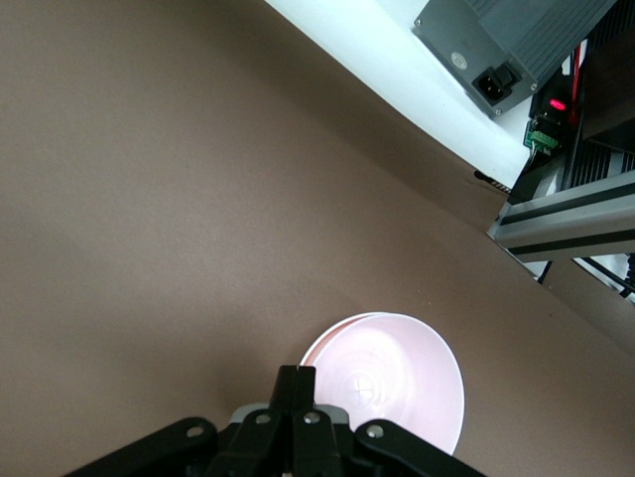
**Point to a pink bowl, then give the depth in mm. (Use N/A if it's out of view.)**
(393,382), 279 millimetres

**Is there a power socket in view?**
yes

